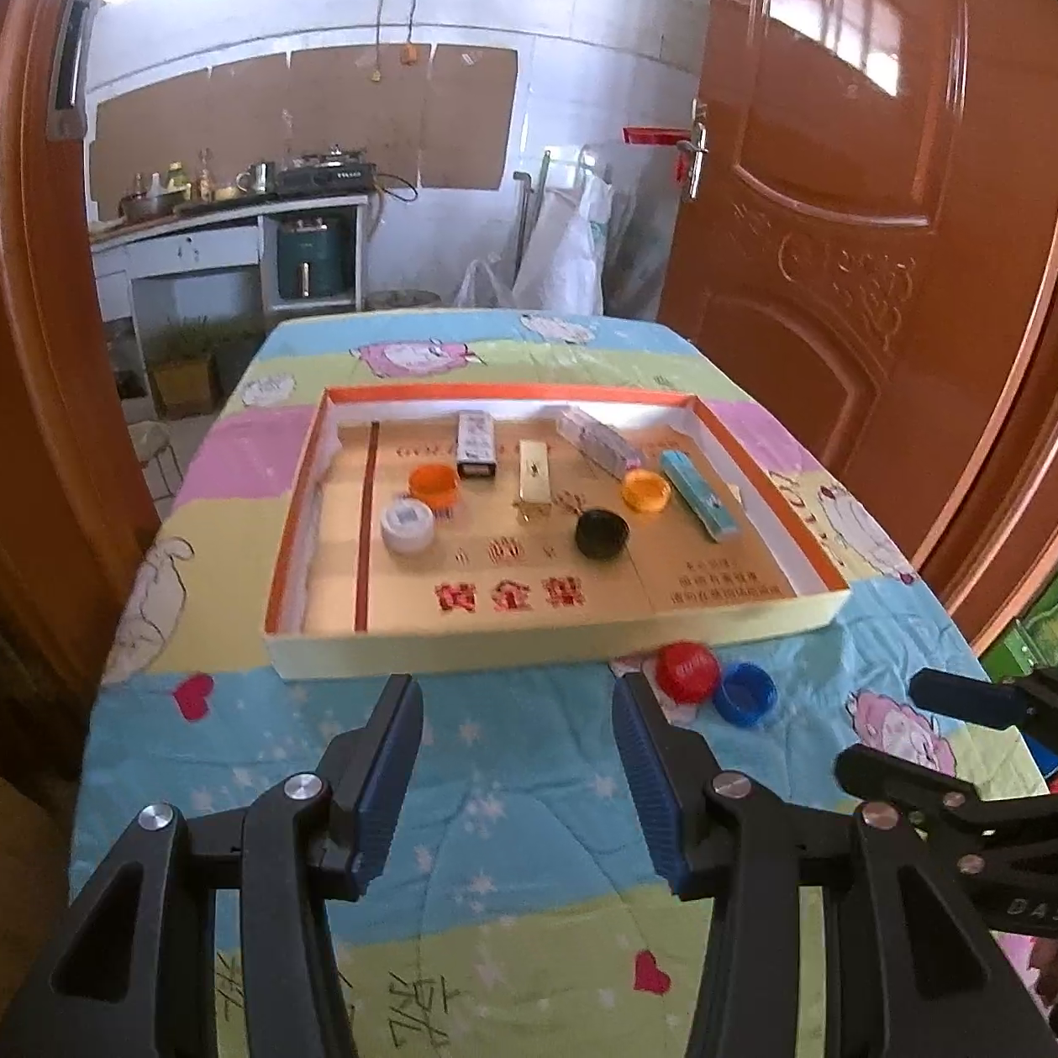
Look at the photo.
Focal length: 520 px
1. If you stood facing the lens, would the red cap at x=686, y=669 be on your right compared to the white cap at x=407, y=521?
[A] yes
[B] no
B
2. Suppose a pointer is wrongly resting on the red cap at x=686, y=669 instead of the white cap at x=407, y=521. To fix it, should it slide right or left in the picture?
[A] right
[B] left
B
